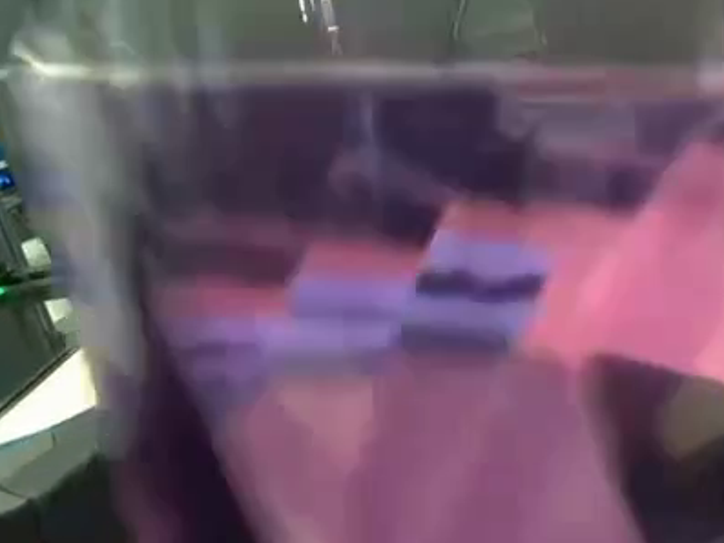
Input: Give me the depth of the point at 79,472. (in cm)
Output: 6.6 cm
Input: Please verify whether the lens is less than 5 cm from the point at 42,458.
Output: No
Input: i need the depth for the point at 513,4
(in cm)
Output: 49.3 cm
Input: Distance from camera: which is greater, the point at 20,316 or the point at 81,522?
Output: The point at 20,316
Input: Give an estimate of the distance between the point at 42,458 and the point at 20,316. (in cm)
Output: 69.4 cm
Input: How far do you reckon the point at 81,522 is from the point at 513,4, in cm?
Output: 52.1 cm
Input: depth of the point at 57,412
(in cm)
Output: 39.1 cm
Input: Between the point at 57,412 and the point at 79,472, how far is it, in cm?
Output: 37.3 cm
